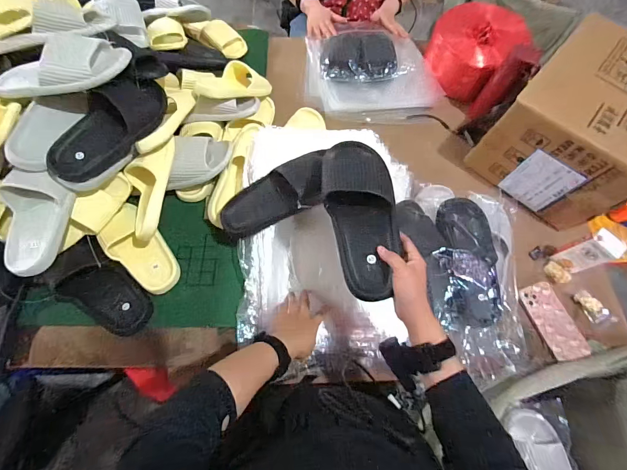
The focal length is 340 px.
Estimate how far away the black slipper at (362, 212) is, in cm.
54.4
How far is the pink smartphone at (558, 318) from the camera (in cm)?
72.3
